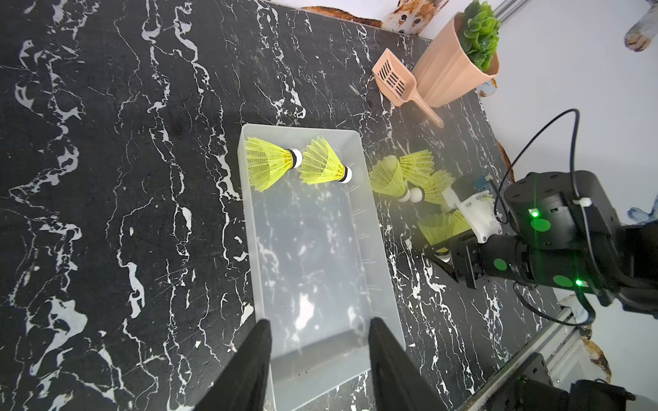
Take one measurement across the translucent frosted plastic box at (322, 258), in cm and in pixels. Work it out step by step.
Physical size ≈ 17.6 cm
Opposite edges: (251, 270), (384, 248)
Size in the image = √((384 − 251)² + (270 − 248)²) = 135 px
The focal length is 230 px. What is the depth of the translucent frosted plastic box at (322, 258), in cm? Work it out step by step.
Depth = focal length × physical size ÷ size in the image = 230 × 17.6 ÷ 135 = 30.0 cm
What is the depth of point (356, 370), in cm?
27.4
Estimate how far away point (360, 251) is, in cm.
36.0
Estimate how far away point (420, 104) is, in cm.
48.9
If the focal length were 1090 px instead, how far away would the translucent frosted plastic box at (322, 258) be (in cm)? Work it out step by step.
Depth = focal length × physical size ÷ size in the image = 1090 × 17.6 ÷ 135 = 142.1 cm
